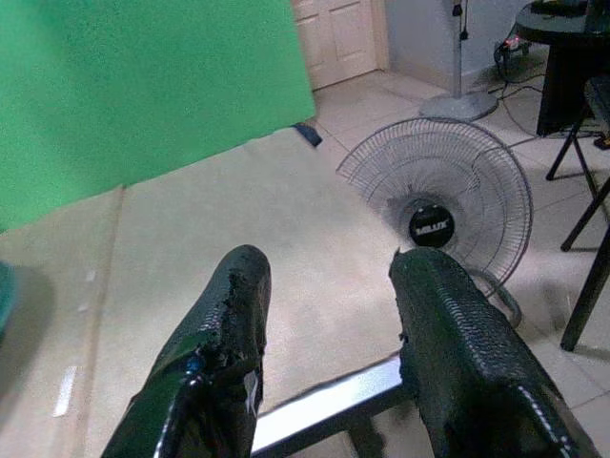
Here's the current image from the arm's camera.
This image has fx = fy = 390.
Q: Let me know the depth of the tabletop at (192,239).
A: 33.0cm.
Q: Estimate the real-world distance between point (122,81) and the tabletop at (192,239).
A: 19.5cm.
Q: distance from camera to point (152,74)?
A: 40.0cm.
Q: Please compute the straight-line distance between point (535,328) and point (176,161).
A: 86.9cm.
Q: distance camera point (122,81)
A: 39.5cm.
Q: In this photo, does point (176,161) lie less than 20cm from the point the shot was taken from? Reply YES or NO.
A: NO.
